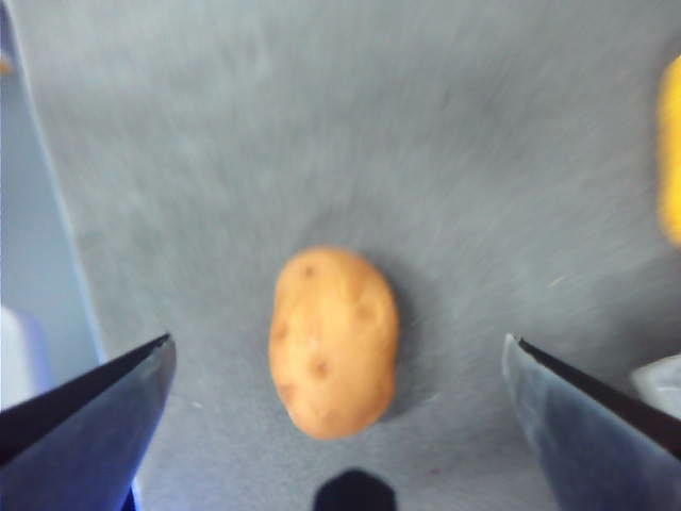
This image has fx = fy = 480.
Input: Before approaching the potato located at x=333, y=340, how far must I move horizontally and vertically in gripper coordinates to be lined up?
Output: left by 0.7 cm and down by 3.9 cm
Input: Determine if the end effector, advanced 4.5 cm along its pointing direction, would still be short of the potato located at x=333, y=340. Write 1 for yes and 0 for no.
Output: 1
